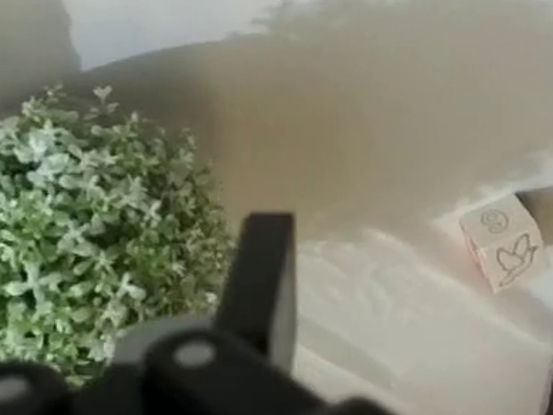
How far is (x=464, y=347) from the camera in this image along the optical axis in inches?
21.65

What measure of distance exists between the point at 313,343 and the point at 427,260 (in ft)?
0.23

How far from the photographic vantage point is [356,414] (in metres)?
0.10

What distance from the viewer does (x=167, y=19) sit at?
1.375 ft

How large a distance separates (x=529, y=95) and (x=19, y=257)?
25.0 cm

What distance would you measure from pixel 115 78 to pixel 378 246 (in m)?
0.15

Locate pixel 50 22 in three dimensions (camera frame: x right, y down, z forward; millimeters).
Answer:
(-87, -72, 410)

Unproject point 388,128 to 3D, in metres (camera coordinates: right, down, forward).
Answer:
(0.051, -0.036, 0.467)

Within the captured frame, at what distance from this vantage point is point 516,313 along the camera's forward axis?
545 mm

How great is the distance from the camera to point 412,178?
48.4 cm

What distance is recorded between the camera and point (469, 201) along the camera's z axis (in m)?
0.50

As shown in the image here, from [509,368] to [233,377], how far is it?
47.6 cm

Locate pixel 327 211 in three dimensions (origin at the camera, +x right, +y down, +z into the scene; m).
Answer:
(0.024, 0.001, 0.484)

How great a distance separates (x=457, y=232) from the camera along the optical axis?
0.51 m

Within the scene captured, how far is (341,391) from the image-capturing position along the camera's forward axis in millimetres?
548

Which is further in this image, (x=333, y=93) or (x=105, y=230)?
(x=333, y=93)

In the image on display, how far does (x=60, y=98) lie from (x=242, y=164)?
9.1 cm

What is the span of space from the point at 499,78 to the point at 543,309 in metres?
0.14

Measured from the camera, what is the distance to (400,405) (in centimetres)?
56.3
